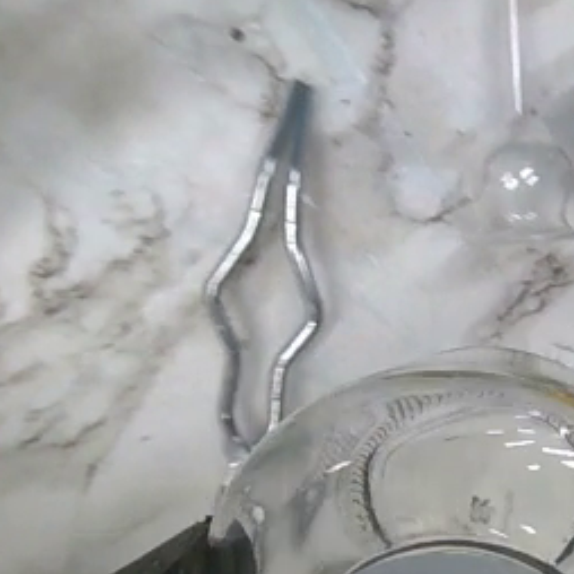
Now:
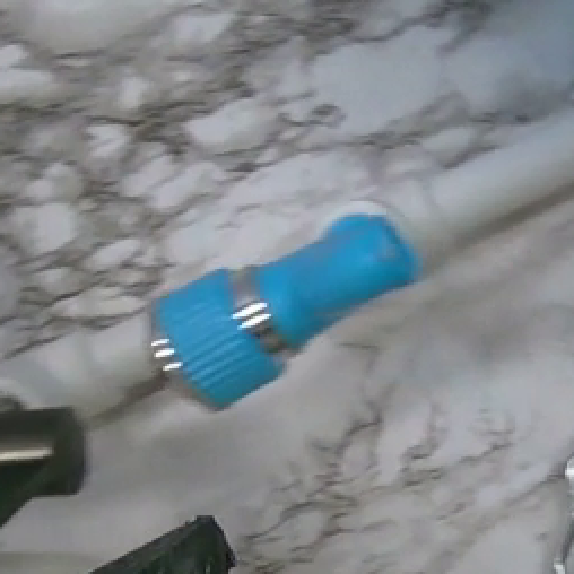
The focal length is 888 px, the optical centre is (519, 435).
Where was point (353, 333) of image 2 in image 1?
out of view
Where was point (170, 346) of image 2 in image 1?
out of view
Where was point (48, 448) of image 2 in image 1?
out of view
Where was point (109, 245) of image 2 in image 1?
out of view
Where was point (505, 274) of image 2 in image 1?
out of view
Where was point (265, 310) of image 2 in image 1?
out of view
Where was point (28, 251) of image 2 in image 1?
out of view
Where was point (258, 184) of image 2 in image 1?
out of view
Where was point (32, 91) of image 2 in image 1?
out of view
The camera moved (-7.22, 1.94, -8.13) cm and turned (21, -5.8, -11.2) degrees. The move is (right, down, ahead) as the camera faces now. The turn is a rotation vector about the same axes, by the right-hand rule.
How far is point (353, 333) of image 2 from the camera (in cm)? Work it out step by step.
Same point in image 1: out of view, so can't triangulate
Depth ≈ 37.4 cm
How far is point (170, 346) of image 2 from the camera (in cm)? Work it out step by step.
Same point in image 1: out of view, so can't triangulate
Depth ≈ 25.0 cm
